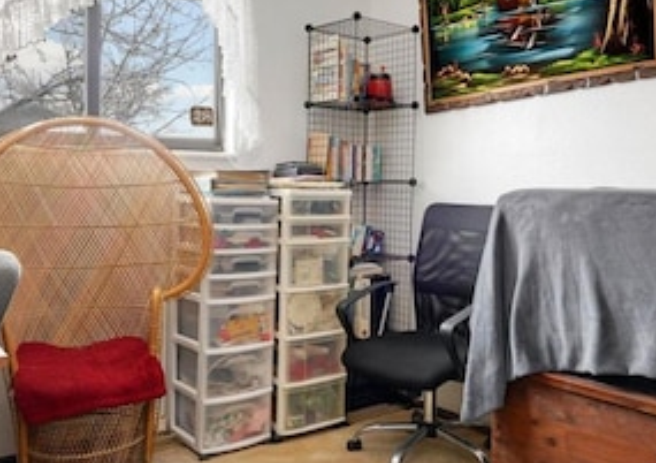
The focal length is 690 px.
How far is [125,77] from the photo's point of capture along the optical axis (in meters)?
3.04

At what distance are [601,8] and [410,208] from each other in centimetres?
133

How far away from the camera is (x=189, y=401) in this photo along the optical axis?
289cm

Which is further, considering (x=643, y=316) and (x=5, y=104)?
(x=5, y=104)

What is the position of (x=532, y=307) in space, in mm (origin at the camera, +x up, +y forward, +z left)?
(-233, 2055, -633)

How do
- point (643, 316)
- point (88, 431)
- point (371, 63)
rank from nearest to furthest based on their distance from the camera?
point (643, 316)
point (88, 431)
point (371, 63)

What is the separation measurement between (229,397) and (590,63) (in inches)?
76.4

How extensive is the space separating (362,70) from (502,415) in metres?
1.92

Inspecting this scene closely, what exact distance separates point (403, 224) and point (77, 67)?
1.64 metres

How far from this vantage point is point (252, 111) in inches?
127

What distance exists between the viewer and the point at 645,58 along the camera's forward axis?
2361mm

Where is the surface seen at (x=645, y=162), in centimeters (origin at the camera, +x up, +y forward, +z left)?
(25, 239, -116)

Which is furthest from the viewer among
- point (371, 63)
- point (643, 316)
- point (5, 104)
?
point (371, 63)

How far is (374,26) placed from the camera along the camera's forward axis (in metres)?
3.60

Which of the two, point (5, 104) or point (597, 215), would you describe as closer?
point (597, 215)

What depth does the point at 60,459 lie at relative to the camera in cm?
236

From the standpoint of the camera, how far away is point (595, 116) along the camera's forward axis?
2.57m

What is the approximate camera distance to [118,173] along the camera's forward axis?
2.79 metres

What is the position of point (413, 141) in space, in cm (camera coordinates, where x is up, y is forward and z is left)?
(45, 341, -44)

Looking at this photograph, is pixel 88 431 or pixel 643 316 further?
pixel 88 431

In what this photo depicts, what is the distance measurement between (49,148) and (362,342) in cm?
140

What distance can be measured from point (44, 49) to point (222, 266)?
1117 millimetres

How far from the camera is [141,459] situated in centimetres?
250
